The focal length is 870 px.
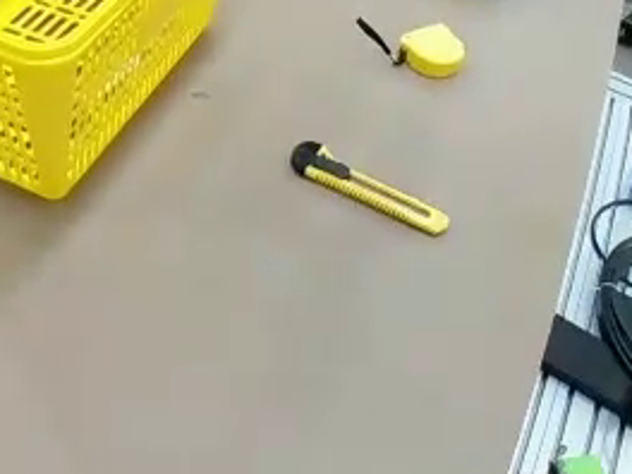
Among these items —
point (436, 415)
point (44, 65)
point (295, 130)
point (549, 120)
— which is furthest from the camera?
point (549, 120)

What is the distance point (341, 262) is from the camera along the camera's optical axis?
2.222ft

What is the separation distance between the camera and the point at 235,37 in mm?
833

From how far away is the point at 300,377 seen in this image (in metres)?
0.606

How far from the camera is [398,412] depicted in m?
0.599

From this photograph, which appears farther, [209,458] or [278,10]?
[278,10]

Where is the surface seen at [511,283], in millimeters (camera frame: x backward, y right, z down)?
(-690, 158, 38)

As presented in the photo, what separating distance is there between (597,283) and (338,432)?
1.429ft

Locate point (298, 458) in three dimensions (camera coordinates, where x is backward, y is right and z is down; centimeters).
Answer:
(-56.6, -1.1, 14.8)

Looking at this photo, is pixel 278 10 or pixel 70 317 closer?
pixel 70 317

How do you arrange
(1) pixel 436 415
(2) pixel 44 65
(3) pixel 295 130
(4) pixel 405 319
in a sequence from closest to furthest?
1. (2) pixel 44 65
2. (1) pixel 436 415
3. (4) pixel 405 319
4. (3) pixel 295 130

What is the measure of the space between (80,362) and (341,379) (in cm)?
18.4

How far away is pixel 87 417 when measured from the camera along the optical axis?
21.97 inches

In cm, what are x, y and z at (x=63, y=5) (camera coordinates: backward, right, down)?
(-81.2, -24.8, -23.0)

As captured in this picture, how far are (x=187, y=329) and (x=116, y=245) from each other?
0.304 feet

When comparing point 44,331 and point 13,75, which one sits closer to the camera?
point 13,75

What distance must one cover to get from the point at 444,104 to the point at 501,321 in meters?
0.245

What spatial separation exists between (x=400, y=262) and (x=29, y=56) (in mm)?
333

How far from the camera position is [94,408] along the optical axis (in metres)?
0.564

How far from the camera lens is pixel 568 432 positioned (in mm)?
780

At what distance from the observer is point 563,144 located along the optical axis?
81.1cm

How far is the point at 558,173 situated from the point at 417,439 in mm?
316

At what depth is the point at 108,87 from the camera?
61.6 centimetres
